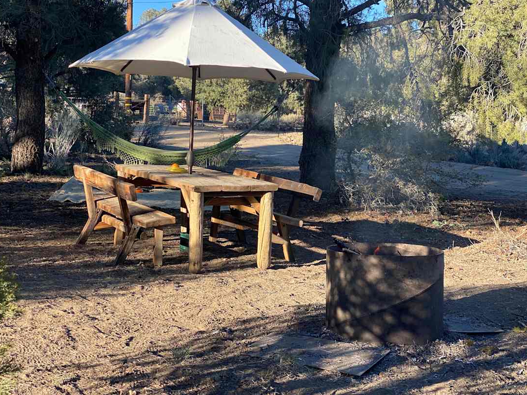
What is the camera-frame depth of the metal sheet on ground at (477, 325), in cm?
432.4
